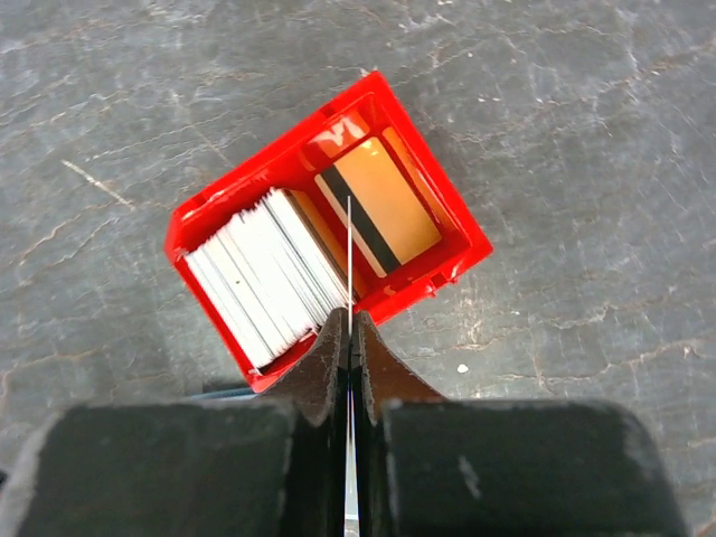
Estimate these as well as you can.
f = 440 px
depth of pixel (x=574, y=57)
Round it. 31 cm.
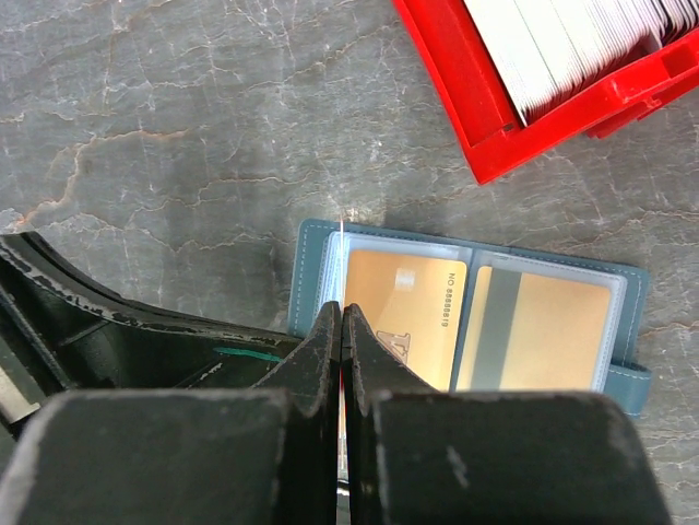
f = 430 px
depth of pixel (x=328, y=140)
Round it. 22 cm.
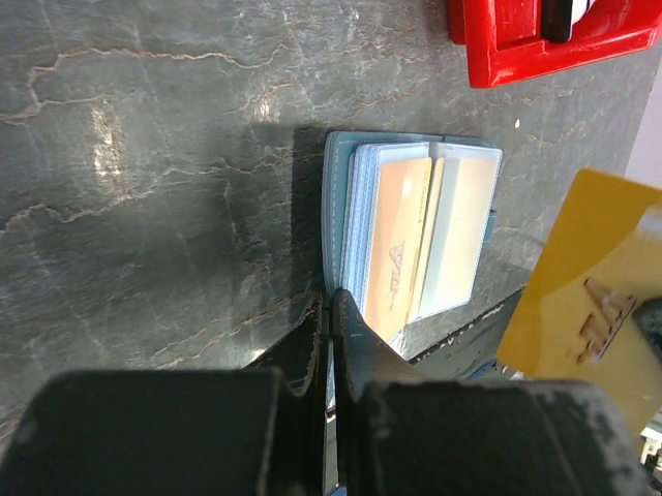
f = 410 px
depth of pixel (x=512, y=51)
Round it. 16 cm.
